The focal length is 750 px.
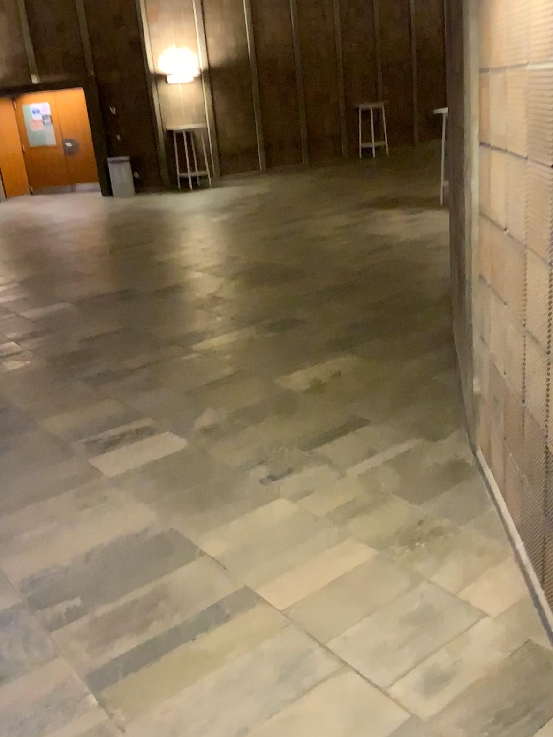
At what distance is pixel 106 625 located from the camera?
2.44m

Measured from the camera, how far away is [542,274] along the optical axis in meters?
1.94

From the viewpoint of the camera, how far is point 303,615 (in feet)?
7.88

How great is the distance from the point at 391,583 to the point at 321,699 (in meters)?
0.54

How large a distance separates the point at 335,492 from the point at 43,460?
1471mm

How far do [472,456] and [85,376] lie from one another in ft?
8.45

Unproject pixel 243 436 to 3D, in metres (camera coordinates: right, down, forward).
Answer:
(-0.16, 0.33, 3.73)

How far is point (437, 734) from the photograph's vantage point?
1929mm

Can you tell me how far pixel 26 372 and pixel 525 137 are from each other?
3.77 metres

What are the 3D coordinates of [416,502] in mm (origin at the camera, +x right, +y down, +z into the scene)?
(551, 529, 2975)

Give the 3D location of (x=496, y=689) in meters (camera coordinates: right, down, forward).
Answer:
(0.59, 0.86, 2.04)

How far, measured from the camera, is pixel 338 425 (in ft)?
12.3

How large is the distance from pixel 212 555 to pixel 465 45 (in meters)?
2.30

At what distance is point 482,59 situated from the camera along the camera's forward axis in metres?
2.48

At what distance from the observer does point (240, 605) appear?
97.9 inches

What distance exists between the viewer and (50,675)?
225 centimetres

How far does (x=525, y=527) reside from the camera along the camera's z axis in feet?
7.17

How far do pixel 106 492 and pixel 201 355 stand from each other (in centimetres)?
177
